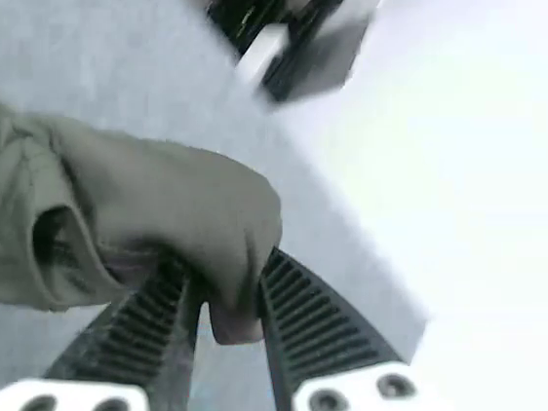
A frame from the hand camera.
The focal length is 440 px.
**Question:** need distance the spot at pixel (385, 279) to the spot at pixel (114, 3)
I need it in inches. Digits only.
**Answer:** 16.5

**Question:** Determine whether the spot at pixel (411, 106) or the spot at pixel (345, 247) is closer to the camera.
**Answer:** spot at pixel (345, 247)

**Question:** What is the true 3D distance from the spot at pixel (516, 373) to the spot at pixel (411, 106), in inches? Digits only.
**Answer:** 22.2

**Question:** Of the two, the spot at pixel (114, 3) and the spot at pixel (202, 50), which one is farther back?
**Answer:** spot at pixel (202, 50)

**Question:** How far is the spot at pixel (345, 247) away from the spot at pixel (202, 50), in inches? Digits only.
**Answer:** 10.2

**Question:** what depth is the spot at pixel (385, 279) at
I need it in inches. Digits only.
**Answer:** 21.6

